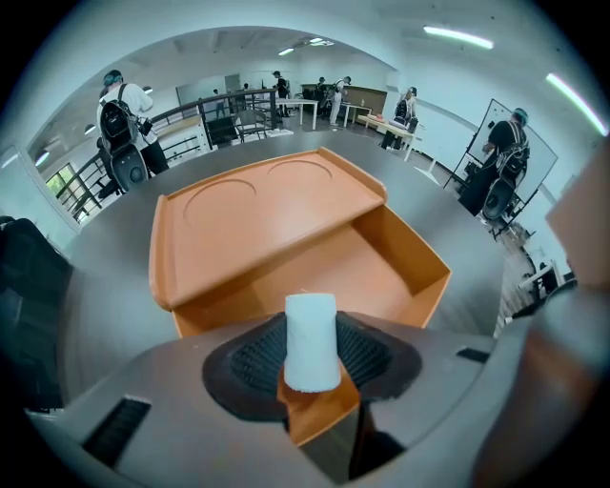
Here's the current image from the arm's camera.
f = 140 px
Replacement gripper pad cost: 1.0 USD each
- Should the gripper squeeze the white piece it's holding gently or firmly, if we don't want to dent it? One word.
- Gently
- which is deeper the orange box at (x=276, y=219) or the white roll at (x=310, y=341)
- Out of the orange box at (x=276, y=219) and the white roll at (x=310, y=341), the one further from the camera is the orange box.
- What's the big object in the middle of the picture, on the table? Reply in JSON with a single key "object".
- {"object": "orange box with its lid partly open"}
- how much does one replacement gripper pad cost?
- A replacement gripper pad costs 1.0 USD.
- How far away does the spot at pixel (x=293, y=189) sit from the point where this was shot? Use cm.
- The depth of the spot at pixel (x=293, y=189) is 16.5 centimeters.
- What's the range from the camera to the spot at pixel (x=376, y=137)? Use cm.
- The camera sees the spot at pixel (x=376, y=137) at a depth of 315.3 centimeters.
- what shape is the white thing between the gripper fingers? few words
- Short upright cylinder
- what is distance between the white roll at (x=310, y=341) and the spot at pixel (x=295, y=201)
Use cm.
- Measured in 3D, the distance from the white roll at (x=310, y=341) to the spot at pixel (x=295, y=201) is 13.5 centimeters.
